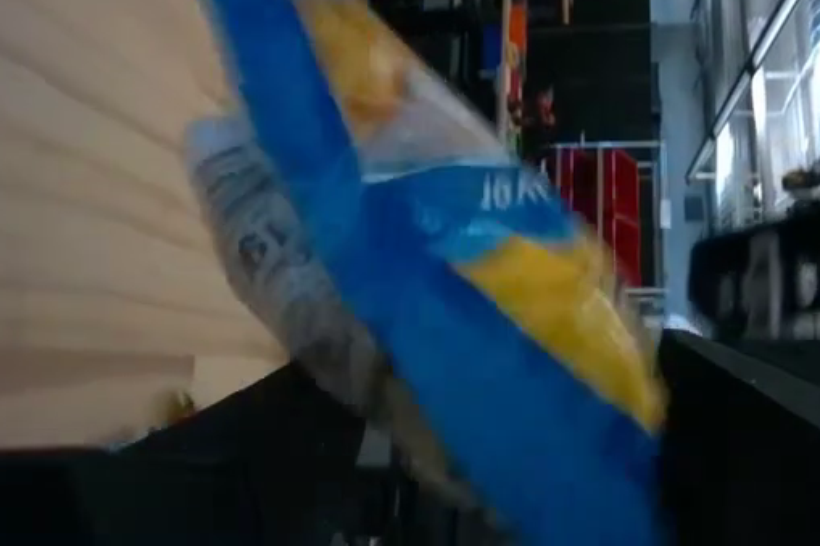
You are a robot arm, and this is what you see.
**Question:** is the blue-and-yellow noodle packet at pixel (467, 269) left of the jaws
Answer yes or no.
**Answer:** yes

